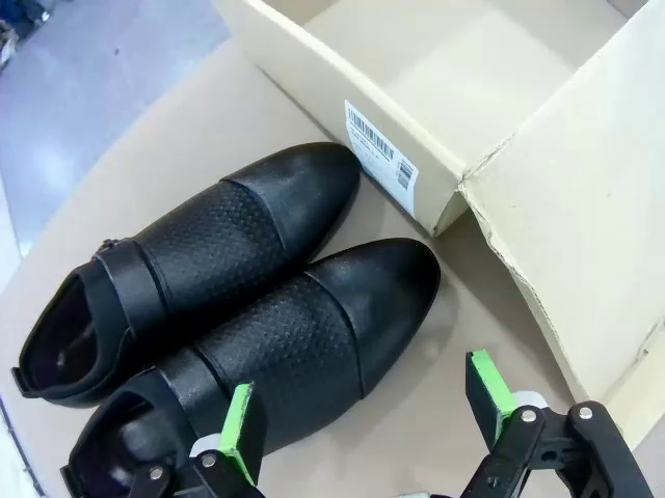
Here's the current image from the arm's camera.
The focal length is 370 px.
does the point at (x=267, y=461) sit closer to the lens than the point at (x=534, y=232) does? nope
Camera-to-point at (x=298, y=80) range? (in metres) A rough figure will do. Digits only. 0.21
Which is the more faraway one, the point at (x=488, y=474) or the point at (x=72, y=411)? point at (x=72, y=411)
